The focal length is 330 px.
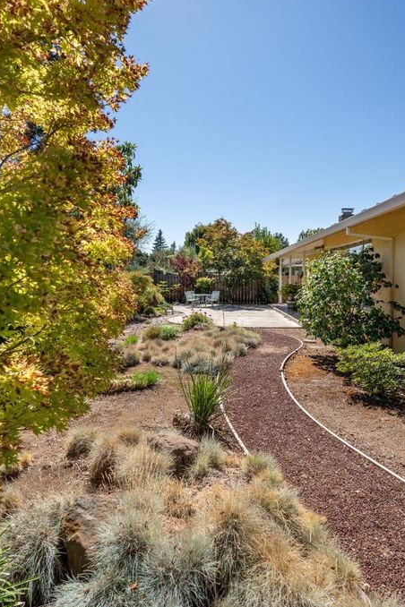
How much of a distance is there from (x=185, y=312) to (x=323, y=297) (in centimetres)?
930

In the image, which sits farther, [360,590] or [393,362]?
[393,362]

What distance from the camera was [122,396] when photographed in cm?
567

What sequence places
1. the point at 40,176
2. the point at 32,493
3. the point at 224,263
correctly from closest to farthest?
the point at 40,176, the point at 32,493, the point at 224,263

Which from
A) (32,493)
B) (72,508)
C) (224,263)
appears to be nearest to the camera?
(72,508)

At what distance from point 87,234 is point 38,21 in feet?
3.33

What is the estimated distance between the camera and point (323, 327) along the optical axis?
7.83 m

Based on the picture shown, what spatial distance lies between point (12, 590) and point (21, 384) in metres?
1.46

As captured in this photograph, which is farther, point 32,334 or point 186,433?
point 186,433

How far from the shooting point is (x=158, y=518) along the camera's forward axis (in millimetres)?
2157

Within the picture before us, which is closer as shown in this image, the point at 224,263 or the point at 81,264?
the point at 81,264

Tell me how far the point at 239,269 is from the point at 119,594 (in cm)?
1882

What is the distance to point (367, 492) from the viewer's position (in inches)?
119

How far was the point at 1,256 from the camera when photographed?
1.28 metres

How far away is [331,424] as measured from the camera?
14.7 feet

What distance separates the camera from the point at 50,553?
2.07 metres

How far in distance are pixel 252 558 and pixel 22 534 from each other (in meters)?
1.48

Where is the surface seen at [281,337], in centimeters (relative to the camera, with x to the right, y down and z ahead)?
(246, 107, 1032)

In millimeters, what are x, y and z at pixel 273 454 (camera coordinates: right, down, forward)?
(783, 1660, 3677)

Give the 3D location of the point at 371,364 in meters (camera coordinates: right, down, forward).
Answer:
(2.67, 0.97, 5.28)

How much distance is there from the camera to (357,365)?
5.47m

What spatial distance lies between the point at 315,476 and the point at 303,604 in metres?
1.68

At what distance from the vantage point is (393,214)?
744 centimetres
